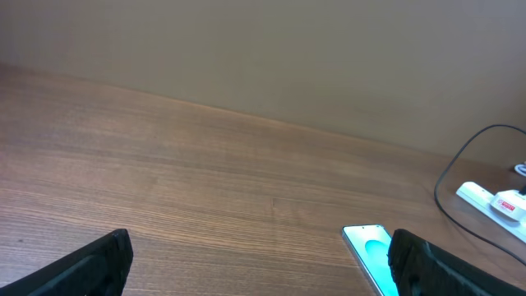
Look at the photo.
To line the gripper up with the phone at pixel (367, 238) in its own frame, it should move 13.8 cm to the right and 18.8 cm down.
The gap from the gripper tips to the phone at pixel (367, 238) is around 30.3 cm.
